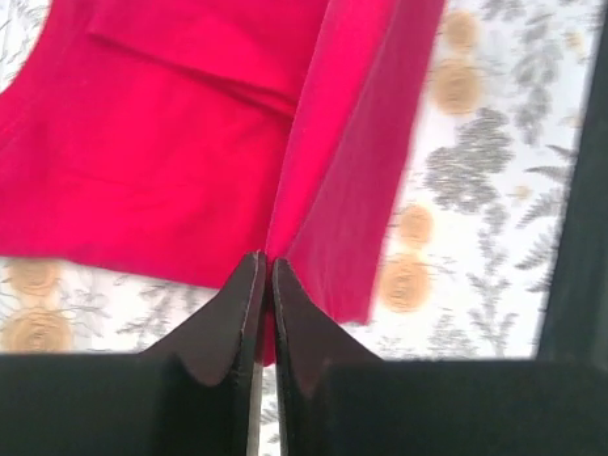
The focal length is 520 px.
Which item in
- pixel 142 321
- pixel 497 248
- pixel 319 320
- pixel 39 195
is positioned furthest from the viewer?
pixel 497 248

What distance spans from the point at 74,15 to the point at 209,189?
13.2 cm

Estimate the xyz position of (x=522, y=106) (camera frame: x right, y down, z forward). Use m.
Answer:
(0.163, -0.091, 0.390)

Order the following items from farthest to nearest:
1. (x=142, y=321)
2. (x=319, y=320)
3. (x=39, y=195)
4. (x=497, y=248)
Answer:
(x=497, y=248)
(x=142, y=321)
(x=39, y=195)
(x=319, y=320)

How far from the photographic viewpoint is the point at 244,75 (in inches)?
12.42

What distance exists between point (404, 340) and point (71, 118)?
0.259 metres

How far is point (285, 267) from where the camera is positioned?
0.132 metres

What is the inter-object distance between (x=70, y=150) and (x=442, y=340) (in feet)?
0.904

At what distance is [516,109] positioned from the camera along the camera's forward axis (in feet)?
1.275

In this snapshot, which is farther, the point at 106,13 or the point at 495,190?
the point at 495,190

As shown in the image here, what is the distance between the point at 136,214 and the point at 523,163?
0.280m

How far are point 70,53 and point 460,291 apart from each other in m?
0.302

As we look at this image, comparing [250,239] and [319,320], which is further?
[250,239]

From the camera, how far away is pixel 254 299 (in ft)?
0.356

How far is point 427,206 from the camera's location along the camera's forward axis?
368 millimetres

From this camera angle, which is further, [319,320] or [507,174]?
[507,174]

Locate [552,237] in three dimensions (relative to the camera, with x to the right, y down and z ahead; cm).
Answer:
(18.5, 0.7, 39.5)

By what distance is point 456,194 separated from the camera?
37.4 cm

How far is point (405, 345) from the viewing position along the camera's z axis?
0.362 m

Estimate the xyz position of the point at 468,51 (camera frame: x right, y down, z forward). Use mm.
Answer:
(120, -129, 378)

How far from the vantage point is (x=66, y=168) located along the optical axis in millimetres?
289

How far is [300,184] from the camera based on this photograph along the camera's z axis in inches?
6.01

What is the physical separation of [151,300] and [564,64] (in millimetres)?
351
